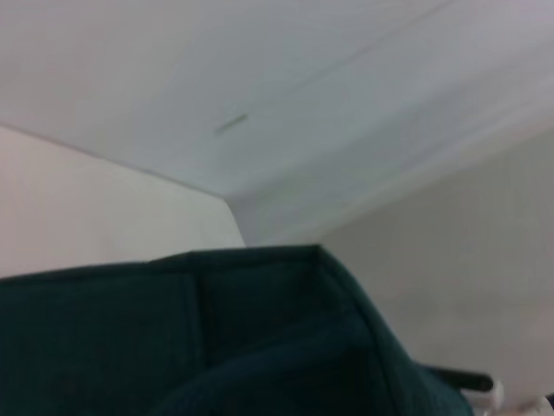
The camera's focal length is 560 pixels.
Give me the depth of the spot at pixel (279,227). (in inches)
48.6
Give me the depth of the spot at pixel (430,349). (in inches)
57.4
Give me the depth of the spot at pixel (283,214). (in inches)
44.5
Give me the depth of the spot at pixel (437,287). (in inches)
56.9
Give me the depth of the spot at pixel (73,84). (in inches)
17.5
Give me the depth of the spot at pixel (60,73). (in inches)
16.7
